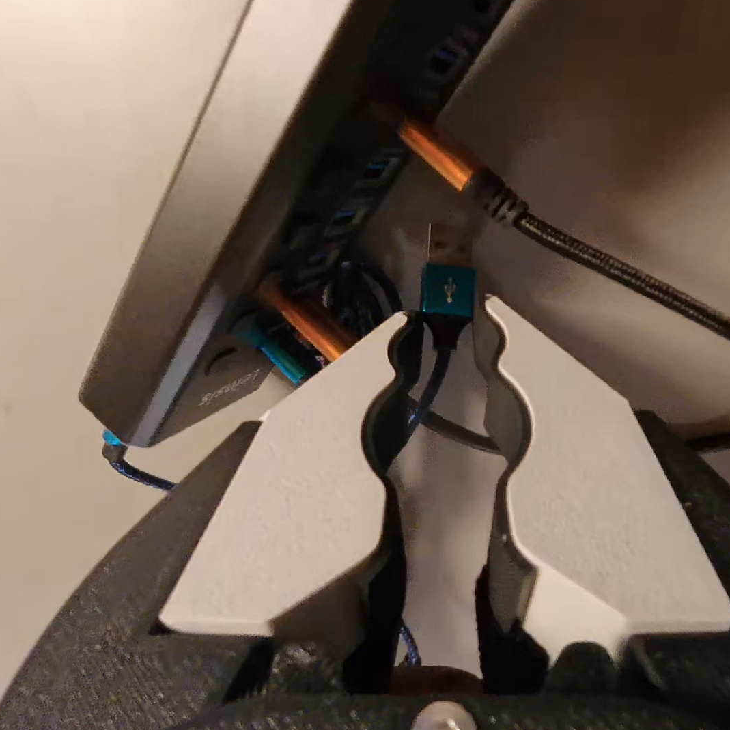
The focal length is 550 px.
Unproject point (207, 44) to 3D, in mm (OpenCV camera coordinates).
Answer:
(-40, -87, 159)

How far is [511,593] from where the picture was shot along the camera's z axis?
71mm

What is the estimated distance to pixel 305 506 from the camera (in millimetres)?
81

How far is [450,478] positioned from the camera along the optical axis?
0.615ft

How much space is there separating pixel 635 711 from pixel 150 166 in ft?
0.591

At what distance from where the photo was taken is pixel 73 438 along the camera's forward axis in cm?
22.6

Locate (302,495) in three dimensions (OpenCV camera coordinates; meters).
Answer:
(-0.008, 0.019, 0.083)

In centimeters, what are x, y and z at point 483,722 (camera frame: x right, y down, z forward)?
(1.2, 3.4, 5.0)

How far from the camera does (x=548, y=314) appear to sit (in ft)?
0.519

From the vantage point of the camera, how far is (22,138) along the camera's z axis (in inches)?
7.28

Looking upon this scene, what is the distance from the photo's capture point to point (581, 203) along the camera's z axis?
0.144m

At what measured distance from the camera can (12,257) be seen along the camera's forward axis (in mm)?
202

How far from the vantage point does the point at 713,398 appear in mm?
152
